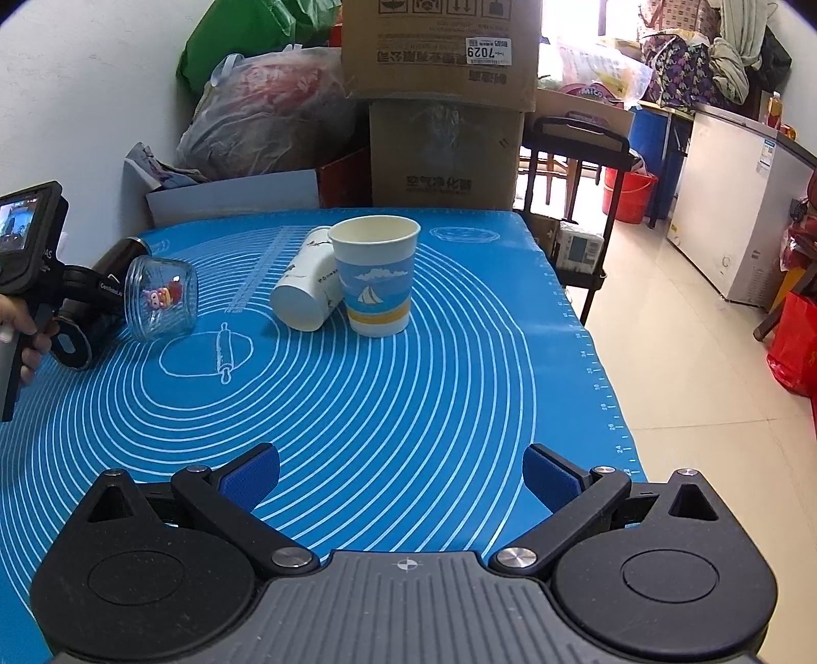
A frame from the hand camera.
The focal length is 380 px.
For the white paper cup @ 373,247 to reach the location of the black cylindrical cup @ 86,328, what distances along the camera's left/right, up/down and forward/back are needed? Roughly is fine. 11 inches left / 2 inches down / 0 inches forward
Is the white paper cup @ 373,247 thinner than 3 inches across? Yes
